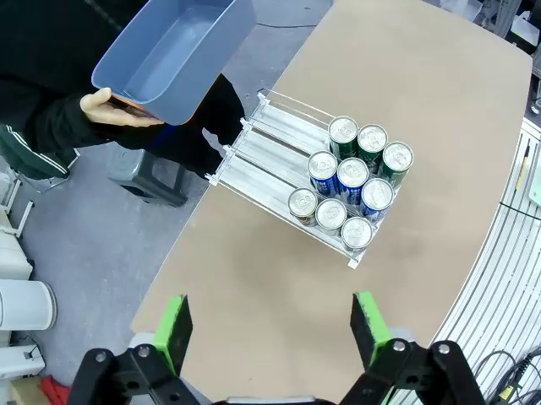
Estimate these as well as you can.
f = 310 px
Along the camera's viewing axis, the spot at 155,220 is 176 centimetres out.
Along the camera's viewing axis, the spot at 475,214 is 54 centimetres out.
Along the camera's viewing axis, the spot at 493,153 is 55 centimetres out.
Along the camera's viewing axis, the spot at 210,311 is 64 centimetres out.
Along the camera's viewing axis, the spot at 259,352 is 60 centimetres out.
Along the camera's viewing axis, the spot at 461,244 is 54 centimetres out.
